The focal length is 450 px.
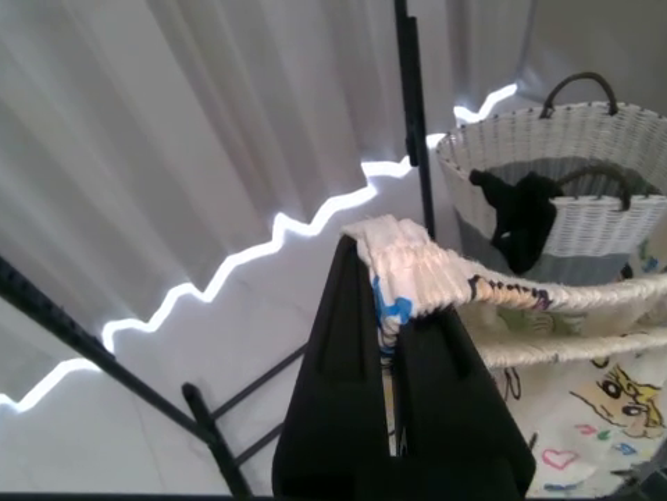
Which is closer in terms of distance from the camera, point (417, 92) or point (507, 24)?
point (417, 92)

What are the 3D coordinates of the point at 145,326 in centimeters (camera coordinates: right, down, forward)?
(-55.3, 22.3, 133.1)

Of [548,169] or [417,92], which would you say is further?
[548,169]

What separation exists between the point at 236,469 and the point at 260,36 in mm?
1023

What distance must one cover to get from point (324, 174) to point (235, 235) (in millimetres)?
335

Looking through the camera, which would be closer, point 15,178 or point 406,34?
point 406,34

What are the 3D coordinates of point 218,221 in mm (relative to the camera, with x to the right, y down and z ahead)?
(-333, -82, 1322)

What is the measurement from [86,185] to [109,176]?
0.182 ft

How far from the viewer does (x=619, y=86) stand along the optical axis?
1.454m

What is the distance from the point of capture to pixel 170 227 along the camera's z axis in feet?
4.032

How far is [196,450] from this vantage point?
3.639 ft

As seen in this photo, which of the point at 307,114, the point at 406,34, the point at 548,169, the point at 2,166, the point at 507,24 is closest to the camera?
the point at 406,34

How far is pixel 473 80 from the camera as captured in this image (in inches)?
63.45

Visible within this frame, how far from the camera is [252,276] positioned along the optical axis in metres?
1.413

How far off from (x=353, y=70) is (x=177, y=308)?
0.871 meters

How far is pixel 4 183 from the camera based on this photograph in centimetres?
96.6

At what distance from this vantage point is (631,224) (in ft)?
2.603

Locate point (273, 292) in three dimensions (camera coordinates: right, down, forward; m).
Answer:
(-0.181, 0.128, 1.363)

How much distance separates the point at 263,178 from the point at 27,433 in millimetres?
938

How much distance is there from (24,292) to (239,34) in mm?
741

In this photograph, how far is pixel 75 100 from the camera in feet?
3.126

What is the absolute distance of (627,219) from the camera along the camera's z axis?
781mm

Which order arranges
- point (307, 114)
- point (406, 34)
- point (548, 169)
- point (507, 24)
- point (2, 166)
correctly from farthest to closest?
point (507, 24), point (307, 114), point (548, 169), point (2, 166), point (406, 34)
